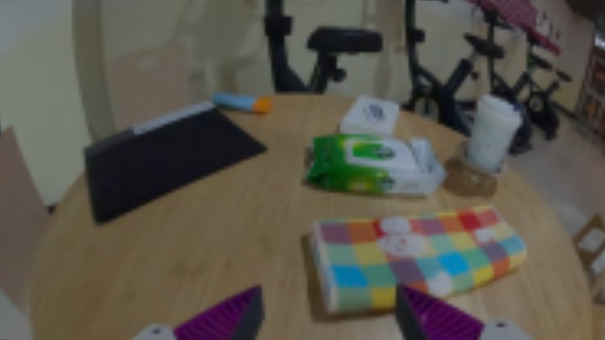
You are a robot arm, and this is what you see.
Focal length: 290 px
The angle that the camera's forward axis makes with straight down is 55°.
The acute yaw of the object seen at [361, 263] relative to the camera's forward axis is 79°.
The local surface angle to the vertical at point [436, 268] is 89°.
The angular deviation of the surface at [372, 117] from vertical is 86°.
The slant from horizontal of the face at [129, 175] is 4°.
